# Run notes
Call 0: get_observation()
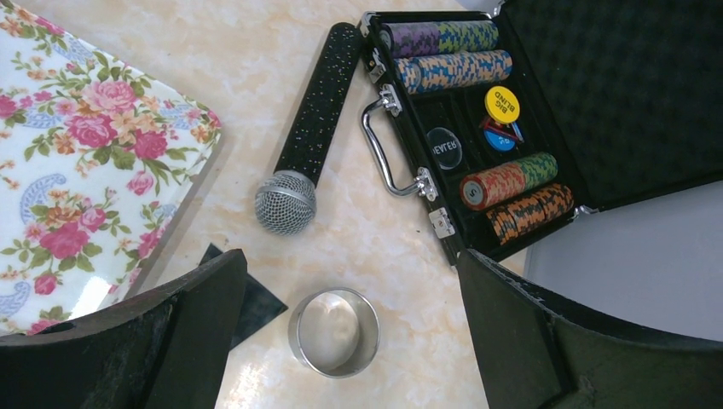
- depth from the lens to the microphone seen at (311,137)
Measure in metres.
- 0.331 metres.
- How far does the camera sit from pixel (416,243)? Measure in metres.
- 0.388 metres.
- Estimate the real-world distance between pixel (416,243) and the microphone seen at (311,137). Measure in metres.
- 0.154 metres.
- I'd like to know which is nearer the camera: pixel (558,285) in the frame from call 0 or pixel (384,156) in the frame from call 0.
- Pixel (384,156) in the frame from call 0.
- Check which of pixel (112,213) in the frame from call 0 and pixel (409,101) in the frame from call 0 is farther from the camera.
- Pixel (409,101) in the frame from call 0.
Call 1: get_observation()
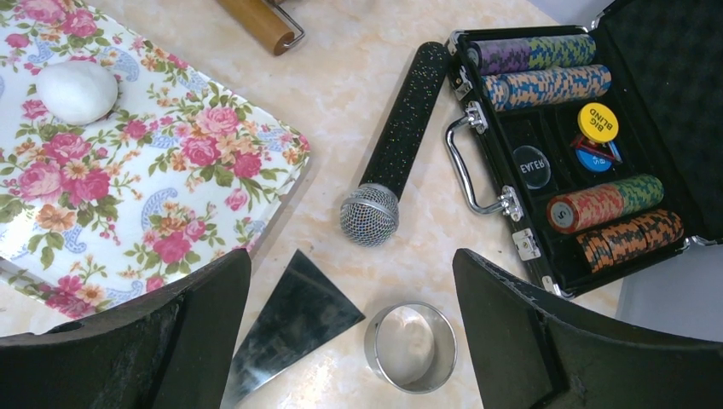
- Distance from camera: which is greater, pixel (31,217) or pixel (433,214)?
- Pixel (433,214).
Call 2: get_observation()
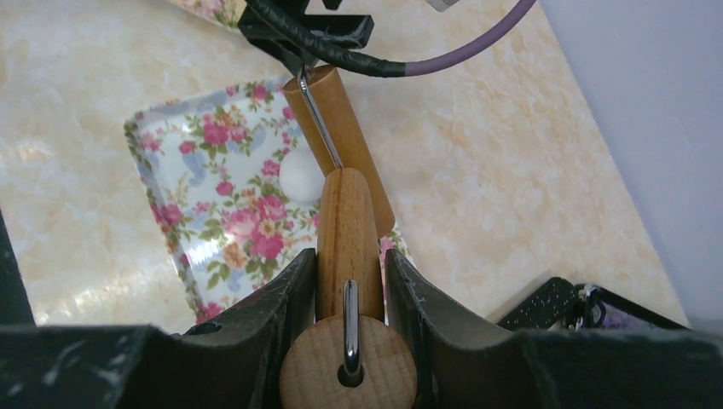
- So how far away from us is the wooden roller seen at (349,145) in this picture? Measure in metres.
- 0.186 metres.
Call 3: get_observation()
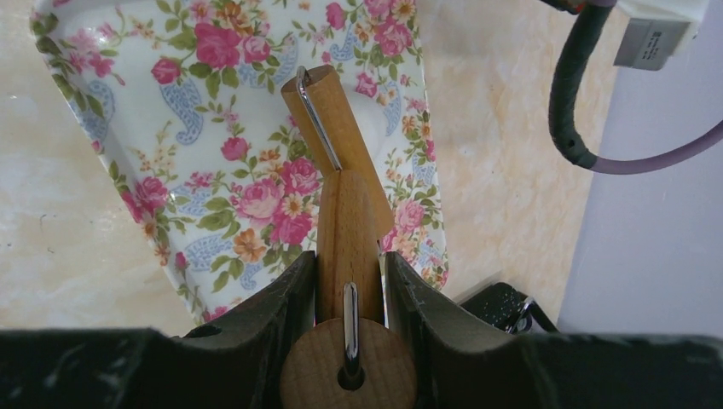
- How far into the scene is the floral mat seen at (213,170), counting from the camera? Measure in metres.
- 0.219 metres.
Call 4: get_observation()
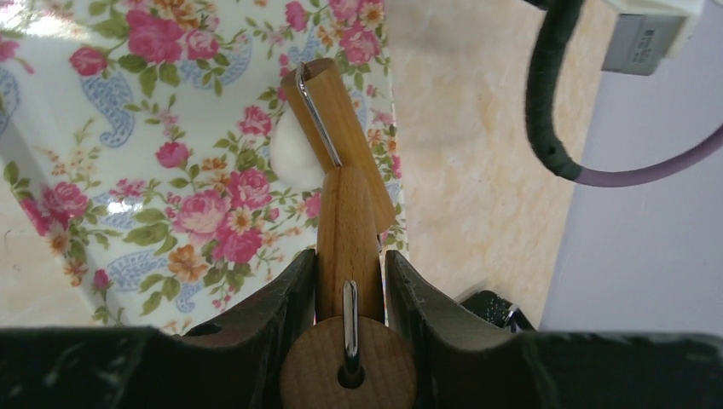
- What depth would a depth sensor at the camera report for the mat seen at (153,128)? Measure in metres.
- 0.189 metres.
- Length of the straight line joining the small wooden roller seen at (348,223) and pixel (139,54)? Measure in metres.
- 0.135 metres.
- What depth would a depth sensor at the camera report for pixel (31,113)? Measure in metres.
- 0.161 metres.
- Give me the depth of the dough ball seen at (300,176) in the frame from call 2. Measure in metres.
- 0.359 metres.
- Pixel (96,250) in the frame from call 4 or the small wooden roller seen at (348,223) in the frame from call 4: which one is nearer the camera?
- The small wooden roller seen at (348,223) in the frame from call 4.
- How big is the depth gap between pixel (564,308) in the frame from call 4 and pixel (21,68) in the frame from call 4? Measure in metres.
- 0.442 metres.
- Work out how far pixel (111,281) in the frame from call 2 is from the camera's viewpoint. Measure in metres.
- 0.317 metres.
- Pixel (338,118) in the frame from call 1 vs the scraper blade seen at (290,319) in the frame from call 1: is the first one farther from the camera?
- Yes.
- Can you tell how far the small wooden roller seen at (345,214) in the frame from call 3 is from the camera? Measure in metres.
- 0.146 metres.
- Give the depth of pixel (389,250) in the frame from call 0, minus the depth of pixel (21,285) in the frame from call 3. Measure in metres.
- 0.187 metres.
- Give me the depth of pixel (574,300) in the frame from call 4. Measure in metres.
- 0.581 metres.
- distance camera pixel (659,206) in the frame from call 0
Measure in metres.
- 0.404 metres.
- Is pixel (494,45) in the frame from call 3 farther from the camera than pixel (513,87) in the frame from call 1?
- No.
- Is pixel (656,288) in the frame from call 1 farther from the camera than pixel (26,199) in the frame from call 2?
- Yes.
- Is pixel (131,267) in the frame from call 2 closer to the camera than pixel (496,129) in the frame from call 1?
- Yes.
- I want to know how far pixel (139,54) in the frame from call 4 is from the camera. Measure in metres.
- 0.177 metres.
